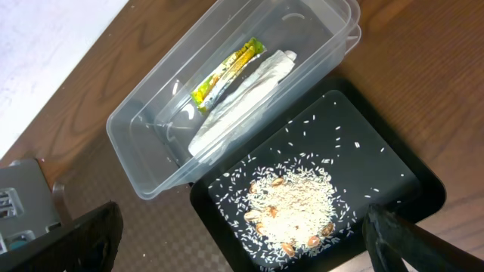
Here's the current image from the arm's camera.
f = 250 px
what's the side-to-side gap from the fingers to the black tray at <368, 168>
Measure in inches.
Relative to the jaws, the side-to-side position of the black tray at <368, 168> is 6.4 in right.
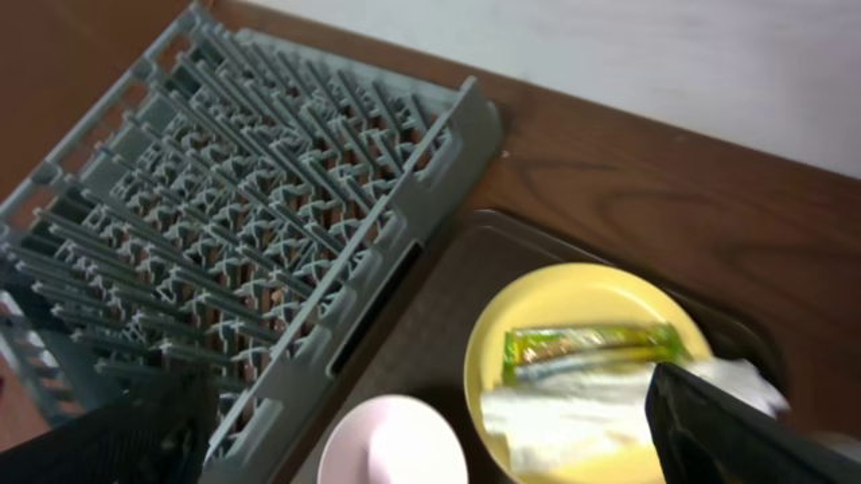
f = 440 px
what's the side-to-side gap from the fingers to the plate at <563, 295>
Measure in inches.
Relative to the jaws, the side-to-side position of the plate at <563, 295> is 4.7 in right.
